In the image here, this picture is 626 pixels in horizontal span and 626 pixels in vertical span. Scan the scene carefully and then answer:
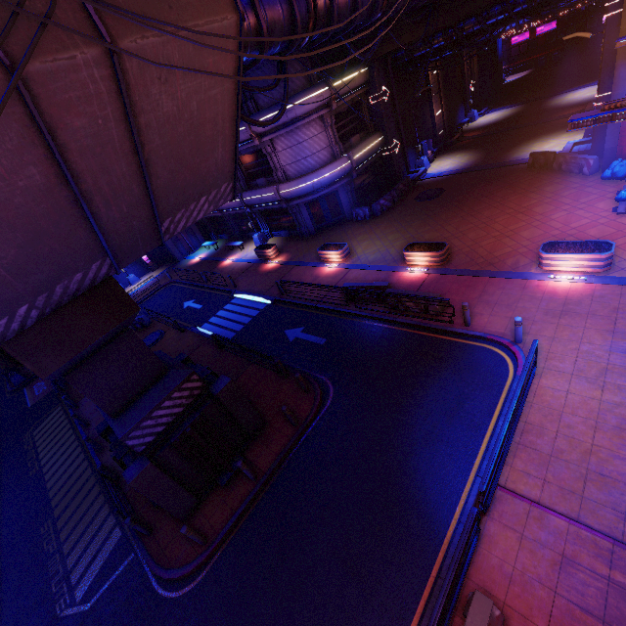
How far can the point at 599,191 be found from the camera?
15867mm

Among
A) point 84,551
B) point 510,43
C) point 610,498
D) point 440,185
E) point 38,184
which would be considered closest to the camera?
point 38,184

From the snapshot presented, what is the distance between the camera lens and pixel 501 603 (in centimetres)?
630

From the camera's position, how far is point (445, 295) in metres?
14.1

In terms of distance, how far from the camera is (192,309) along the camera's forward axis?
2392cm

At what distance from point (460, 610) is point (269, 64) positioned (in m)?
25.6

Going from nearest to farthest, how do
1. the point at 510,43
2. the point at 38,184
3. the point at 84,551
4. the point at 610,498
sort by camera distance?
1. the point at 38,184
2. the point at 610,498
3. the point at 84,551
4. the point at 510,43

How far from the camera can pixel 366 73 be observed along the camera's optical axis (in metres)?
22.8

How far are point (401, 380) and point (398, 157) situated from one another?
22.5 meters

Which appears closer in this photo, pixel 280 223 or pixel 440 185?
pixel 440 185

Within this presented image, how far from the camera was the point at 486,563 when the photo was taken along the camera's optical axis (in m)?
6.82

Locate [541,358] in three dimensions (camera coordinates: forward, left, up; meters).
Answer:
(10.04, -7.33, -1.46)

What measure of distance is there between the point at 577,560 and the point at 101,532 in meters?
14.3

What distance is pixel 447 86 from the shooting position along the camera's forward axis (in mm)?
31812

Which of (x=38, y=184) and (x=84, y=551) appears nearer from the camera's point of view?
(x=38, y=184)

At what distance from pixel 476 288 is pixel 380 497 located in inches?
376

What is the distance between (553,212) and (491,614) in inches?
677

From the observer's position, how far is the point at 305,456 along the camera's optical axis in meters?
10.7

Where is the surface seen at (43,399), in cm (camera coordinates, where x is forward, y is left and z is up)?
(2147, 1848, -594)

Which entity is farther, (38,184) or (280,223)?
(280,223)

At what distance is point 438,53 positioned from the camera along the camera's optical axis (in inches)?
920

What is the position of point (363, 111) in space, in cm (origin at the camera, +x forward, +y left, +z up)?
(2453, -395, 1575)

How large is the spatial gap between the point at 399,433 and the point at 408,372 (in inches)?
100
